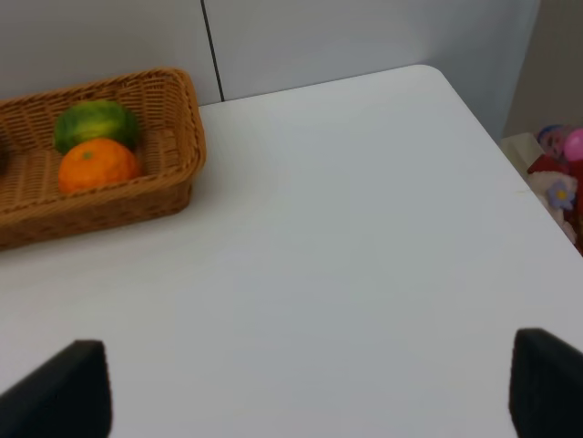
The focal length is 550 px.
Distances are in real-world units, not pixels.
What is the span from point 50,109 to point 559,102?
2.057 ft

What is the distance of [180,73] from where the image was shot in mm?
599

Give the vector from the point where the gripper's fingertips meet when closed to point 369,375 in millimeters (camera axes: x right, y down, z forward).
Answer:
(53, 79, 279)

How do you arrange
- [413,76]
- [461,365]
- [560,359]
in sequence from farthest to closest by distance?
[413,76], [461,365], [560,359]

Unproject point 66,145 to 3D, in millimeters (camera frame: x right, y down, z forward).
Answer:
(-218, -76, 542)

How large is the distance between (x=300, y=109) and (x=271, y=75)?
5.9 cm

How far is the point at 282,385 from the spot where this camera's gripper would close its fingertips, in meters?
0.294

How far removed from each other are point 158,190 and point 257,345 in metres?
0.161

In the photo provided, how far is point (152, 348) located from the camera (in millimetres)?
435

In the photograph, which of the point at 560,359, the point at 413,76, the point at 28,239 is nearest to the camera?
the point at 560,359

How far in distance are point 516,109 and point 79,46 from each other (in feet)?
1.964

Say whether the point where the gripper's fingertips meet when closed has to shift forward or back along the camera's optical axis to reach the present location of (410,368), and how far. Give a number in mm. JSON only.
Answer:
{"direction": "forward", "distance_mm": 280}

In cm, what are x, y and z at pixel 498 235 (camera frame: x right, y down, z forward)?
(18.2, 1.1, 48.2)

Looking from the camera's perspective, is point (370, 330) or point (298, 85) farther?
point (298, 85)

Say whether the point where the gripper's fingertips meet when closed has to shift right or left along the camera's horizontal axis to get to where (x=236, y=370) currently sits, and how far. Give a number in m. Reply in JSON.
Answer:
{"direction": "left", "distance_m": 0.045}

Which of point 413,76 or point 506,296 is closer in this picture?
point 506,296

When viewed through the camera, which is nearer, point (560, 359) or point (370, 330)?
point (560, 359)

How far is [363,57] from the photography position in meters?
0.672

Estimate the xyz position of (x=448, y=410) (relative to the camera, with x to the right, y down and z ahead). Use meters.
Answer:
(0.107, 0.127, 0.376)

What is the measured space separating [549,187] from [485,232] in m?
0.184

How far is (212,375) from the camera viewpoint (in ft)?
1.351

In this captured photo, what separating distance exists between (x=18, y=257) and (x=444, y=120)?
1.493ft

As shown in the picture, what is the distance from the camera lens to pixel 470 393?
0.383 m

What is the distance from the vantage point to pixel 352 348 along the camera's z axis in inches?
16.39

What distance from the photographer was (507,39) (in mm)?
698

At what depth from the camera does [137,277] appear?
48.8cm

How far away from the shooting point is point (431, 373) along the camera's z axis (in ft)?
1.298
